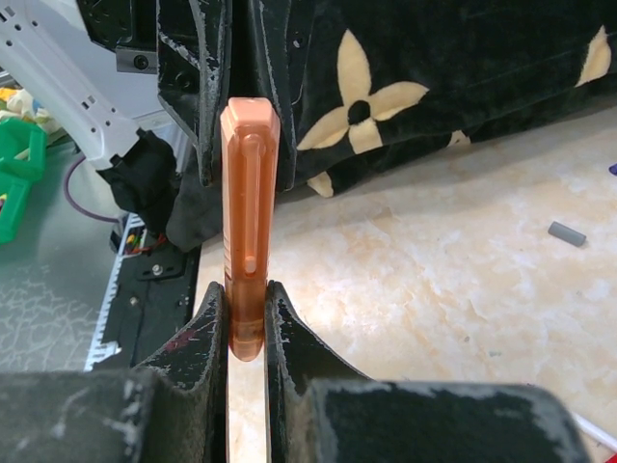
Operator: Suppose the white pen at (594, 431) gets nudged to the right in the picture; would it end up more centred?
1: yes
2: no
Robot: 2: no
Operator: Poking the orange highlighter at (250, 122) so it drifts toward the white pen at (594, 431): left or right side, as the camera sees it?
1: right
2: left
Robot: 2: left
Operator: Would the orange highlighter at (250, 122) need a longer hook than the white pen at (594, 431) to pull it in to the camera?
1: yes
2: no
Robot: 2: no
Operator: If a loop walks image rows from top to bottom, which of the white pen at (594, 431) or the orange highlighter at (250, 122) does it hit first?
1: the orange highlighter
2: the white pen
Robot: 1: the orange highlighter
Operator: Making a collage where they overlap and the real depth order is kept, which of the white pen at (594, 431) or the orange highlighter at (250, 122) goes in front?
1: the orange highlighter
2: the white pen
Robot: 1: the orange highlighter
